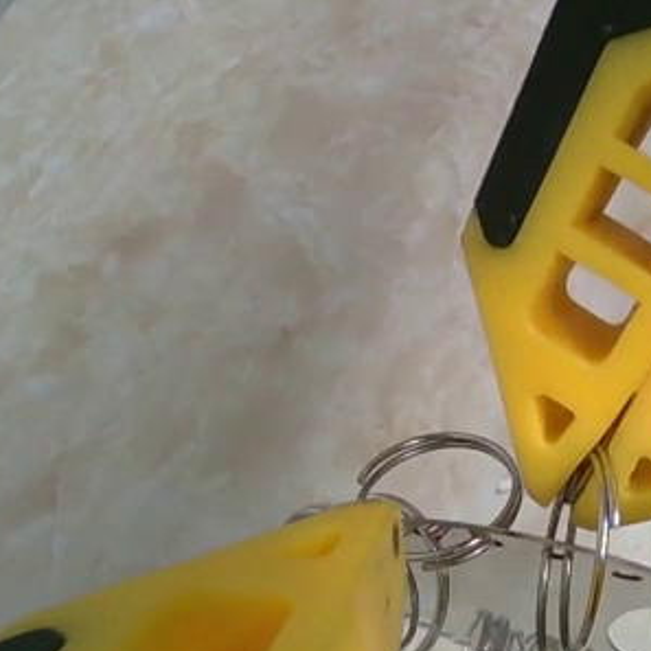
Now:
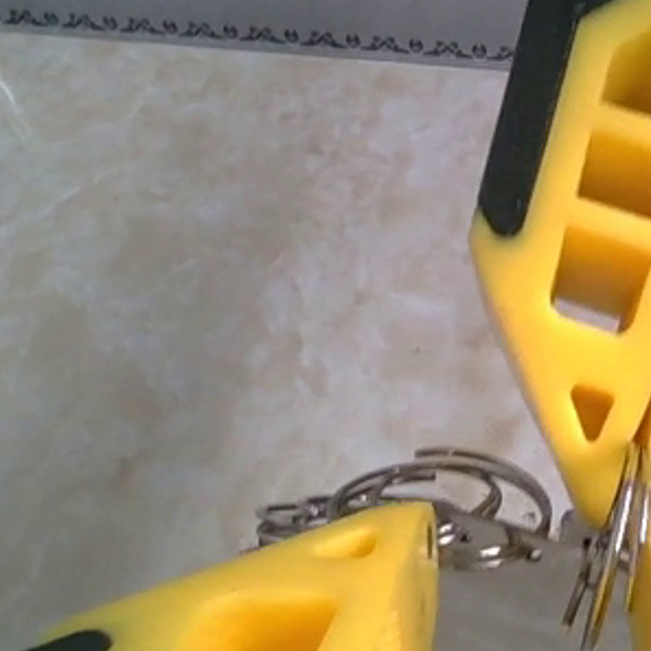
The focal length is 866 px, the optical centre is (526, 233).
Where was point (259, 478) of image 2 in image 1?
[416, 356]
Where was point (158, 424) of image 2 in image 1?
[317, 296]
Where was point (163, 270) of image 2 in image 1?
[321, 143]
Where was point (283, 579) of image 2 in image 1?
on the gripper
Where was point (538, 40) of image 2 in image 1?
moved
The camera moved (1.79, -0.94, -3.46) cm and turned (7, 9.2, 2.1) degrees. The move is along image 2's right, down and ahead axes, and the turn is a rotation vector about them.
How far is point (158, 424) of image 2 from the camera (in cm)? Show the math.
In image 1: (317, 296)
Lens distortion: small
With the camera's turn undone = (317, 296) rotated by (-7, -9.2, -2.1) degrees = (162, 421)
Shift in x = 162 - 158 = 4 px, too small to triangulate
Estimated depth ≈ 49.9 cm
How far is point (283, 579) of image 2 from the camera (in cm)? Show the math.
In image 1: it moves with the camera, so can't triangulate
Estimated depth ≈ 7.3 cm
